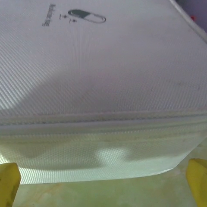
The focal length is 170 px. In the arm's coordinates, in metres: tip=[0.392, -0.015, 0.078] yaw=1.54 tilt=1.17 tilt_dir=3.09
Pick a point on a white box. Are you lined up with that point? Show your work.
White box: at (89, 64)
Going straight down, the gripper lands at: (99, 198)
Error right in the image ~ -0.009 m
Error up in the image ~ 0.055 m
Image right, in the arm's axes = (cos(yaw), sin(yaw)) = (cos(1.54), sin(1.54)) = (0.031, 1.000)
Image up, in the arm's axes = (-sin(yaw), cos(yaw)) = (-1.000, 0.031)
Move = error right * image right + error up * image up = -0.009 * (0.031, 1.000) + 0.055 * (-1.000, 0.031) = (-0.055, -0.007) m
Target = tip + move = (0.392, -0.015) + (-0.055, -0.007) = (0.337, -0.022) m
Distance to move = sqrt((-0.055)**2 + (-0.007)**2) = 0.055 m
Lined up (within 0.02 m)? 0.055 >= 0.02, so no
